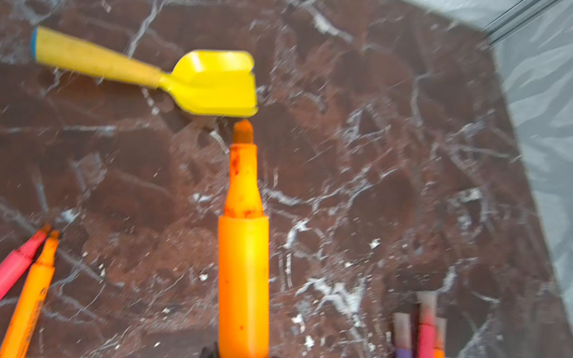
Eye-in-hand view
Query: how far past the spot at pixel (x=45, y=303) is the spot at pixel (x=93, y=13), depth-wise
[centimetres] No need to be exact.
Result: Roughly 9 cm farther from the camera.
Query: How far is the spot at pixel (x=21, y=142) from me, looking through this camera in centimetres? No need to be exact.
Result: Depth: 22 cm.
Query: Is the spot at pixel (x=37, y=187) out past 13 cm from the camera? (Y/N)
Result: Y
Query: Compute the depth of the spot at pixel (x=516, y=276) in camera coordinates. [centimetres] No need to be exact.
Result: 51 cm, roughly.
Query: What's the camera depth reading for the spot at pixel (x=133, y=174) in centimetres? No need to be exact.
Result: Estimated at 26 cm.
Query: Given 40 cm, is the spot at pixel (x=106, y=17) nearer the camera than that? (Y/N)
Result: Y
